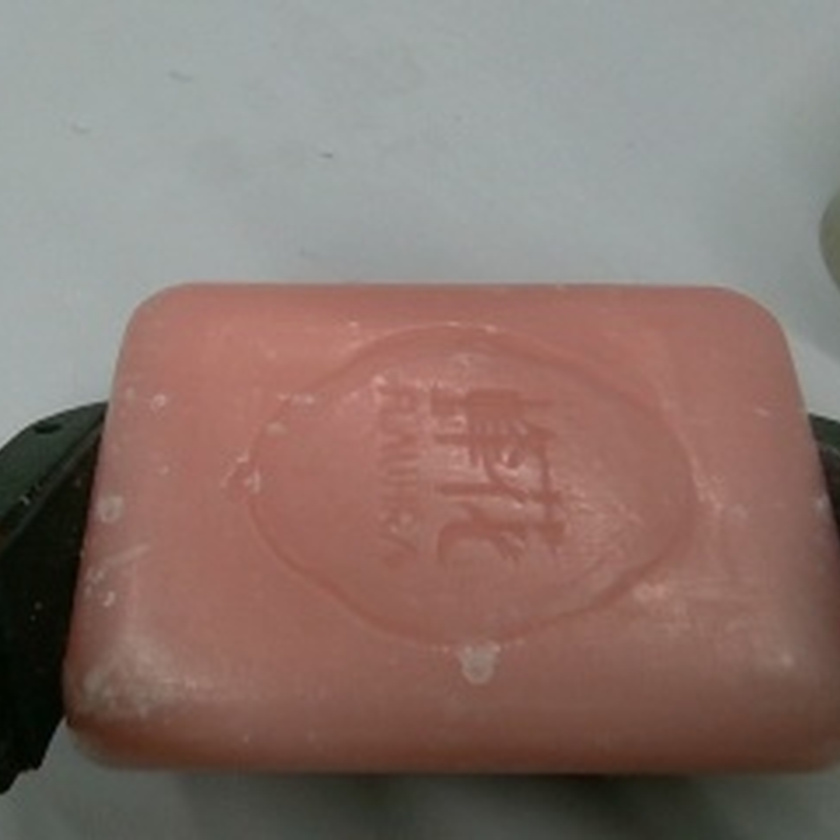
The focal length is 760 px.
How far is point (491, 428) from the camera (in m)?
0.074
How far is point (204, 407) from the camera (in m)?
0.077
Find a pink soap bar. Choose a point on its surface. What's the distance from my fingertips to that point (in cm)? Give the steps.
Where the fingertips would meet: pixel (433, 463), depth ≈ 11.2 cm
Pink soap bar: pixel (463, 540), depth ≈ 6.9 cm
Ahead = object depth − fingertip depth = 6.9 − 11.2 = -4.3 cm
Right of the fingertips ≈ -0.1 cm
Down from the fingertips ≈ 0.5 cm
Distance = √(ahead² + right² + down²) = √((-4.3)² + (-0.1)² + 0.5²) = 4.3 cm
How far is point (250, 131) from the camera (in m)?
0.142
